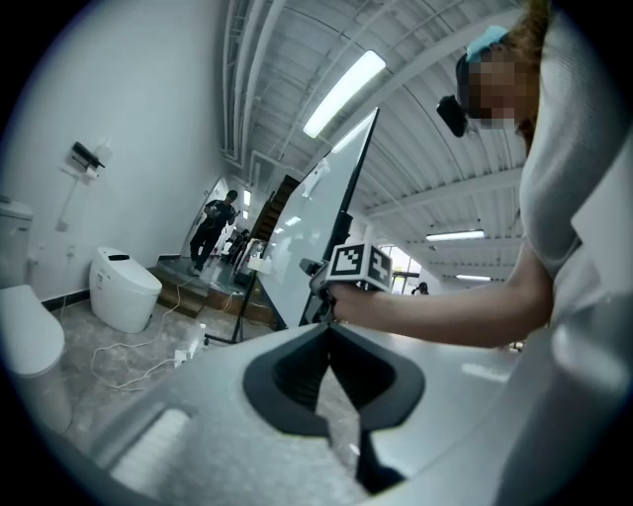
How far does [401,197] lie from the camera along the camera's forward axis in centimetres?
238.4

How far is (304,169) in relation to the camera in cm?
240.4

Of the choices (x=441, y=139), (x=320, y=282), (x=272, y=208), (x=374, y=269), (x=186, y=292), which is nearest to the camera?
(x=374, y=269)

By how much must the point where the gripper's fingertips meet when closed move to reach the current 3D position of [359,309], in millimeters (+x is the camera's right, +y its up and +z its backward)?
(42, -25, -78)

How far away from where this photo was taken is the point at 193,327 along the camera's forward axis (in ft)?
3.806

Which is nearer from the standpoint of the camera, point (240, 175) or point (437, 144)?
point (437, 144)

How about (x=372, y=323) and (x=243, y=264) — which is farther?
(x=243, y=264)

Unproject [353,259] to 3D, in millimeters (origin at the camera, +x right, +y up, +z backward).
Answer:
(44, -11, -204)

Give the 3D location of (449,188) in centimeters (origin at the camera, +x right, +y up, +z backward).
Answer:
(180.6, 89.7, -164.6)

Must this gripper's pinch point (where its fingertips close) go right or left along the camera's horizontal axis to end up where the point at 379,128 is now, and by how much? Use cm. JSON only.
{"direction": "right", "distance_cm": 65.4}

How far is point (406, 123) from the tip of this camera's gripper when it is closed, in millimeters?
2002

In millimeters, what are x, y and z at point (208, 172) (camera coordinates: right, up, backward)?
(-1988, 1381, -2058)

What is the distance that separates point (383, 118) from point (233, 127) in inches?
76.02

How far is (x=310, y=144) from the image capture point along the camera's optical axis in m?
1.965

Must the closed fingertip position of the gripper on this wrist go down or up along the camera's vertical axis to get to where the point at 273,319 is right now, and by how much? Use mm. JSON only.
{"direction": "down", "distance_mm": 1030}

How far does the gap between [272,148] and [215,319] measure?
2767mm

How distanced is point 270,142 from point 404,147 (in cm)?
204.5

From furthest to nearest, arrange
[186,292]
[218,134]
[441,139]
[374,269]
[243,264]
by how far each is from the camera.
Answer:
[243,264], [218,134], [186,292], [441,139], [374,269]

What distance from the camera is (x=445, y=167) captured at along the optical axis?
4.762 ft

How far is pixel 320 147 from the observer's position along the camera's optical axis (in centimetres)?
194.5

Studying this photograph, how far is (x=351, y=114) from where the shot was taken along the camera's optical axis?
52.04 inches

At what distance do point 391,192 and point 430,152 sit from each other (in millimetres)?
1004

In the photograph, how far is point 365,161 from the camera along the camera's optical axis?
194.6 cm

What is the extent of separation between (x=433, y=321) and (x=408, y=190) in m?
2.632

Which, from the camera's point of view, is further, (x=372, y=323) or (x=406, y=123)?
(x=406, y=123)

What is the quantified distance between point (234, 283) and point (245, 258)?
57.0 cm

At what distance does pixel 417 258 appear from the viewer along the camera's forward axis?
3809 millimetres
